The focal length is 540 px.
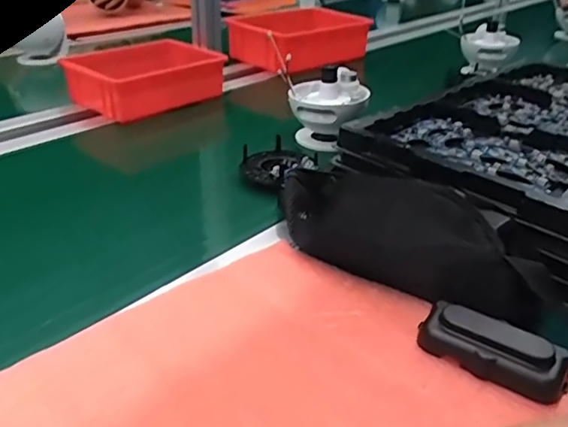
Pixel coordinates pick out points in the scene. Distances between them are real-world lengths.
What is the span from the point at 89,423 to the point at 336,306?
0.722 ft

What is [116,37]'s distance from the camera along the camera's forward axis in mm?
1557

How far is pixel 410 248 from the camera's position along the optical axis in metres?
0.48

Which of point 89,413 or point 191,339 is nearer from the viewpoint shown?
point 89,413

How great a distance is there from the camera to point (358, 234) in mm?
513

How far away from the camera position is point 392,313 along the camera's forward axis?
46.7 centimetres

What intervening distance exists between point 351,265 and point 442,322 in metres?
0.12

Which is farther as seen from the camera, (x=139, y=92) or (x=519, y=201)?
(x=139, y=92)

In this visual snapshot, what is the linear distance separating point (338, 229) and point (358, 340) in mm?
123

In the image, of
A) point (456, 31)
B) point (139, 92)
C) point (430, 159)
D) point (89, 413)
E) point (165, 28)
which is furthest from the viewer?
point (165, 28)

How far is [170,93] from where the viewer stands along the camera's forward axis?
927 millimetres

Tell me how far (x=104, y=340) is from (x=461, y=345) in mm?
274

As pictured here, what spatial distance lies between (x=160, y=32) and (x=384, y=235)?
1.24 meters

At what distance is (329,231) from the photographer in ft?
1.75

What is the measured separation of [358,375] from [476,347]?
0.09 metres

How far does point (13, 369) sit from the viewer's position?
0.39m

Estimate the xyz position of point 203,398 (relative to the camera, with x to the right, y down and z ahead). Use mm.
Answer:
(-56, 129, 380)

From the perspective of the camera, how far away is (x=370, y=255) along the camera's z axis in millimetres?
502

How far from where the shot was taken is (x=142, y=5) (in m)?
1.69

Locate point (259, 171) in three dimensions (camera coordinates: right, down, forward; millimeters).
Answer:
(-31, -53, 693)

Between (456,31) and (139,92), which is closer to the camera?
(139,92)

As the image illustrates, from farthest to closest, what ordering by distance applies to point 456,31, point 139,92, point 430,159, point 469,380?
point 456,31 > point 139,92 > point 430,159 > point 469,380

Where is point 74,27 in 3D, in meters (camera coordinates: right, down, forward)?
(-0.598, -0.529, 1.546)
